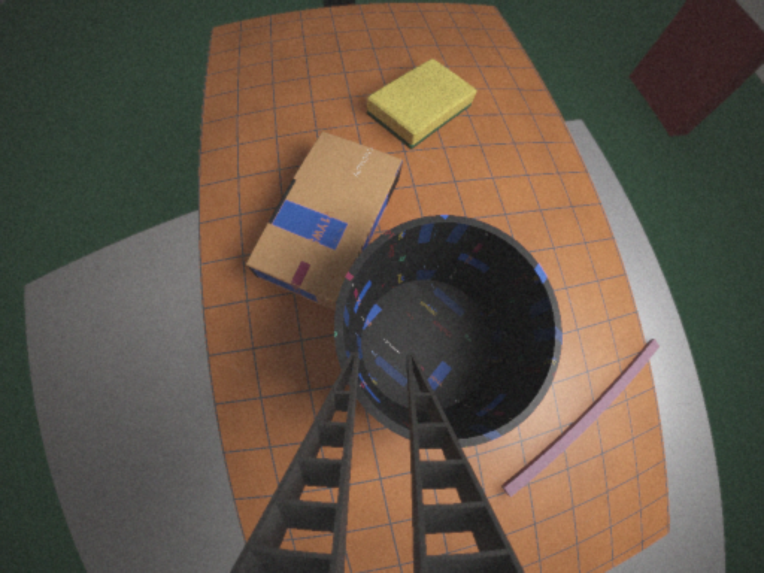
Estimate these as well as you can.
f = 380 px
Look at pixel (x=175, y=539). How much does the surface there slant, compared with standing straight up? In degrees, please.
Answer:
90
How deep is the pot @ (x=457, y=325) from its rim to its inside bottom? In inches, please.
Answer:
3.2
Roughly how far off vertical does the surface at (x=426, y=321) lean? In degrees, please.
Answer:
90
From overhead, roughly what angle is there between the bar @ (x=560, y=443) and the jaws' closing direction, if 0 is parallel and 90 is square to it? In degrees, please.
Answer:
35
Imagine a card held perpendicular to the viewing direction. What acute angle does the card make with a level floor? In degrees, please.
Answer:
16
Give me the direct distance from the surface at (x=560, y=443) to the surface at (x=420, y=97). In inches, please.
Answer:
12.6
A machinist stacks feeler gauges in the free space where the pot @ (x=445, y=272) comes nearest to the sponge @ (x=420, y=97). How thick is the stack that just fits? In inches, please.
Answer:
4.5
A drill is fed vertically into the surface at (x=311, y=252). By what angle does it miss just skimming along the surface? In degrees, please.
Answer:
90
